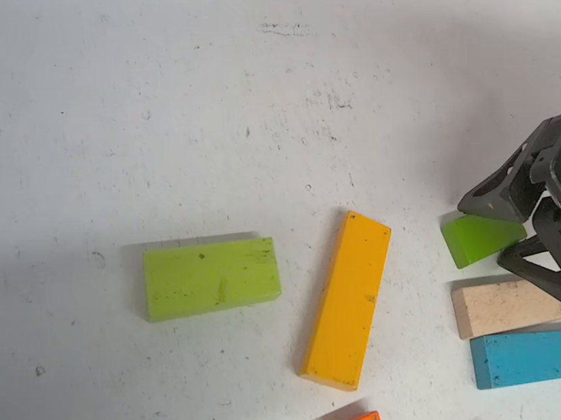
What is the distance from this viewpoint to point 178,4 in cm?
30.0

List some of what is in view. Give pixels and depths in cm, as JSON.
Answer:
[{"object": "green block", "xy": [479, 239], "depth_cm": 28.5}]

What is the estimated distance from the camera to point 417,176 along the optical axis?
0.303 m

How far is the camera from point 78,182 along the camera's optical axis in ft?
0.816

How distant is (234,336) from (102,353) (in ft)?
0.187

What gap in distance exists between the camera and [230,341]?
240mm

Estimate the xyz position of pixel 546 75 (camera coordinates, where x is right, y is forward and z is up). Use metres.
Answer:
(0.255, 0.386, 0.121)

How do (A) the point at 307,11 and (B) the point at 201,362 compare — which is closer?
(B) the point at 201,362

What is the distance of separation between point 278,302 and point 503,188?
0.133 m

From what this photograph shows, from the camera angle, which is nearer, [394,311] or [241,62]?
[394,311]

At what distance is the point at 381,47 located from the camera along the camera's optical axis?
33.7cm

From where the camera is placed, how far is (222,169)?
269 mm

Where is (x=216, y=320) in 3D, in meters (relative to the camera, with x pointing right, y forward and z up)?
(-0.028, 0.242, -0.052)

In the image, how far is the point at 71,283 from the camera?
0.233 m

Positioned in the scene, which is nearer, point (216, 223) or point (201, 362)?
point (201, 362)

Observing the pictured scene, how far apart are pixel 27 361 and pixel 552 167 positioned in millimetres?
243

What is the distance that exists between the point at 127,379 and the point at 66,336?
0.102 feet

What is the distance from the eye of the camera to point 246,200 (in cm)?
26.6
